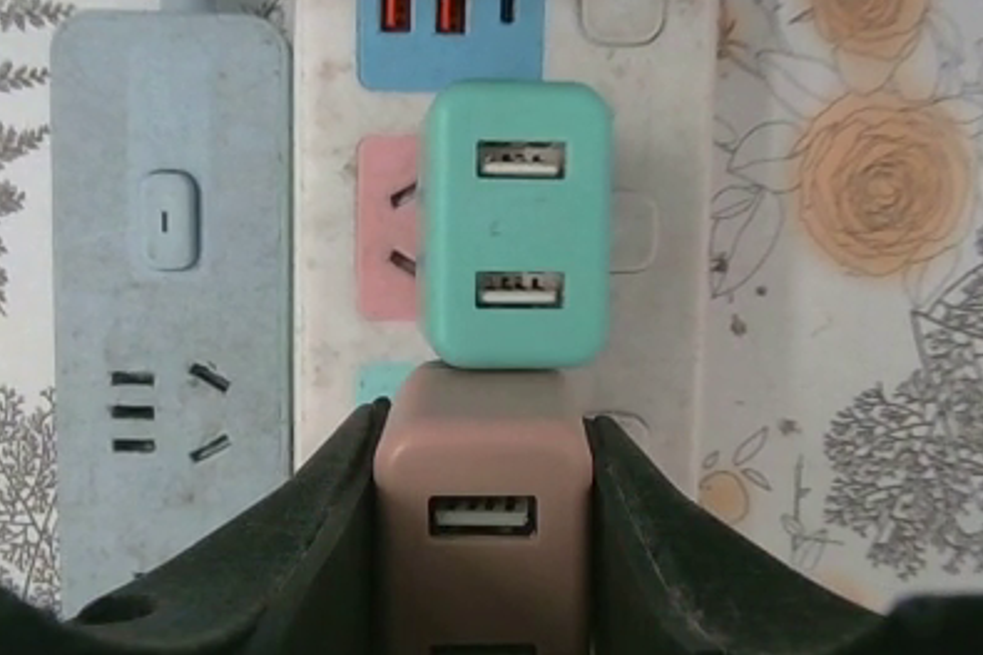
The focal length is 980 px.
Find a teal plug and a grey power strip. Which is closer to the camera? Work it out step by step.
Teal plug: at (516, 225), depth ≈ 13.5 cm
Grey power strip: at (172, 312), depth ≈ 18.2 cm
Compare the depths: 13.5 < 18.2
Closer: teal plug
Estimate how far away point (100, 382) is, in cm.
18.3
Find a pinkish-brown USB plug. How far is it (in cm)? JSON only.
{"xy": [481, 561], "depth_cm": 11.2}
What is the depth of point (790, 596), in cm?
7.1
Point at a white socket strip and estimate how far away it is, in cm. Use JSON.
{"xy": [675, 63], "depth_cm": 18.0}
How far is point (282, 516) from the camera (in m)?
0.099
